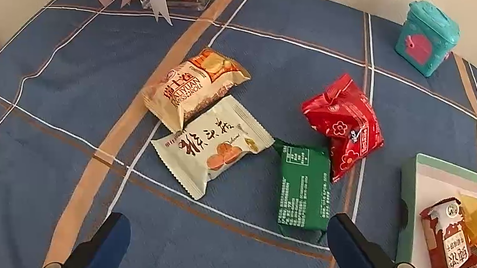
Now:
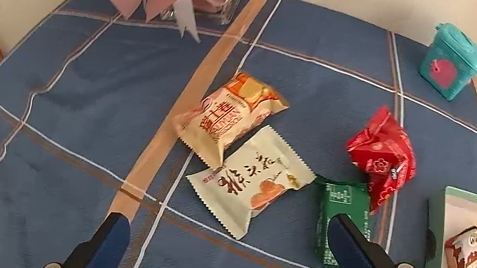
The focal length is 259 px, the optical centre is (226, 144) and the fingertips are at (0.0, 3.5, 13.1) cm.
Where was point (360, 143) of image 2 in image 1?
[317, 106]
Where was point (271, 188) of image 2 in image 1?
[228, 150]
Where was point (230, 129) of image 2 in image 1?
[191, 96]
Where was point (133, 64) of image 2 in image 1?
[113, 48]
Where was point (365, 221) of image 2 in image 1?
[324, 184]
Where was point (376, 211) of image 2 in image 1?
[341, 177]
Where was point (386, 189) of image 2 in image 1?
[347, 153]
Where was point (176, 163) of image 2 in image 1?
[144, 131]
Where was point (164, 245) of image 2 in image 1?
[129, 205]
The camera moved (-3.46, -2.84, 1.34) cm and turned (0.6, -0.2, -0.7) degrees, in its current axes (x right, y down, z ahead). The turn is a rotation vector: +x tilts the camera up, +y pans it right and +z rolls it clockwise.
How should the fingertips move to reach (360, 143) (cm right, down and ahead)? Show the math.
Match in image 1: (317, 106)
Lens distortion: too large to triangulate
Estimated depth ≈ 19.6 cm
Right of the camera ≈ 11.2 cm
Down from the camera ≈ -0.1 cm
From the fingertips = (right, down, depth) - fingertips = (11.2, -0.1, 19.6) - (0.0, 3.5, 13.1) = (11.2, -3.6, 6.5) cm
Between the fingers? no
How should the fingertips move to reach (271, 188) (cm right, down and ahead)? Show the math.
Match in image 1: (228, 150)
Lens distortion: small
Corrected for the turn = (228, 150) rotated by (-0.6, 0.2, 0.7) degrees = (229, 153)
Shift in x = 229 - 271 = -42 px
Pixels from centre = 229 - 226 = 3 px
Depth = (focal length · move right - pixels from centre · move ahead) / shift = (259 · (-3.46) - 3 · 1.34) / (-42) = (-896.14 - 4.02) / (-42) = -900.16 / (-42) = 21.4 cm
Right of the camera = (x - centre x) · depth / focal length = (271 - 226) · 21.4 / 259 = 3.7 cm
Down from the camera = (y - centre y) · depth / focal length = (188 - 144) · 21.4 / 259 = 3.6 cm
From the fingertips = (right, down, depth) - fingertips = (3.7, 3.6, 21.4) - (0.0, 3.5, 13.1) = (3.7, 0.1, 8.3) cm
Between the fingers? no
